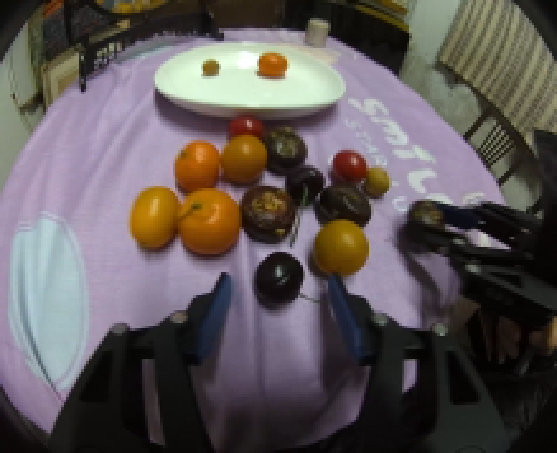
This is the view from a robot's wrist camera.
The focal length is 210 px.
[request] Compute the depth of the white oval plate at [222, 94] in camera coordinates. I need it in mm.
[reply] 224 millimeters
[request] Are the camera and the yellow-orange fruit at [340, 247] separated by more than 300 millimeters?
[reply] no
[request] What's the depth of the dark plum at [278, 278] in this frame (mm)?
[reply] 110 millimeters
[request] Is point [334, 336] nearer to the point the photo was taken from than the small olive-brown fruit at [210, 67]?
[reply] yes
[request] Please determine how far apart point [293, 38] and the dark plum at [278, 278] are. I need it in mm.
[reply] 701 millimeters
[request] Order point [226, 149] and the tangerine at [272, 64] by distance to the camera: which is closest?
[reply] point [226, 149]
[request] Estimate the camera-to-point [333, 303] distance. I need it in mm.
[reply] 104 millimeters
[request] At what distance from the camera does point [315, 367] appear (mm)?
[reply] 104 millimeters
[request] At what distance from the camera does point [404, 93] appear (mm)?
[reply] 357 millimeters
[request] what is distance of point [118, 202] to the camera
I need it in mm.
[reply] 136 millimeters
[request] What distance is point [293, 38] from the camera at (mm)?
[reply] 481 millimeters
